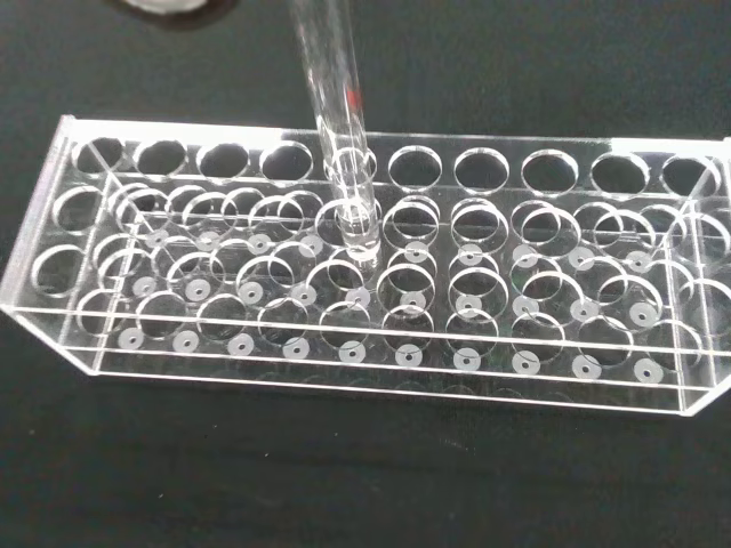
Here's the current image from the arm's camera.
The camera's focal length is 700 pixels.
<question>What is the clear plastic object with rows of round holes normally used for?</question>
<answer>Holding test tubes</answer>
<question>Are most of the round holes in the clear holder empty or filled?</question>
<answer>Most of the holes are empty.</answer>
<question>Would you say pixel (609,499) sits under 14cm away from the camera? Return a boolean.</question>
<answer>false</answer>
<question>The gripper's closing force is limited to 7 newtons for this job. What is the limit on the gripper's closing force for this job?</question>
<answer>The closing force is limited to 7 newtons.</answer>
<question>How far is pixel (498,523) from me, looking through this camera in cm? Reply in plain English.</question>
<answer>Close to 26.4cm.</answer>
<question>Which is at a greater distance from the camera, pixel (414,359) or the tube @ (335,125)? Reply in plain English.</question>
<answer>Pixel (414,359).</answer>
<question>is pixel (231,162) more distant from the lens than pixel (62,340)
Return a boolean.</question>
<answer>true</answer>
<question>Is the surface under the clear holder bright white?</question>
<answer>No, the surface is dark.</answer>
